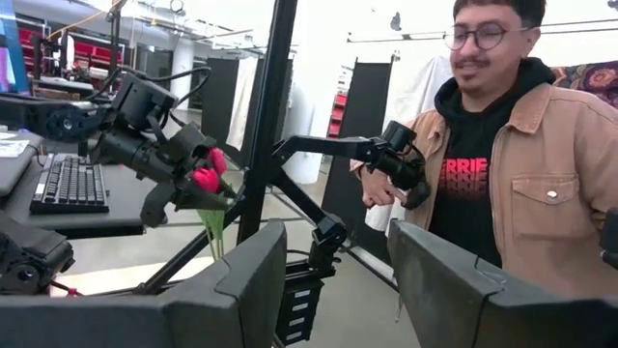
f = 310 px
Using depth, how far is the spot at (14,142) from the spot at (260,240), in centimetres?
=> 123.9
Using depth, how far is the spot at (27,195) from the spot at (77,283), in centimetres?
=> 33.8
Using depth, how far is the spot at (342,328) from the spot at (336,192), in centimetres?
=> 161.1
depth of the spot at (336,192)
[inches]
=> 134.7
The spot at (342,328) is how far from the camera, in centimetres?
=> 203.0
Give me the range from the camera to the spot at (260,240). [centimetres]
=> 8.6
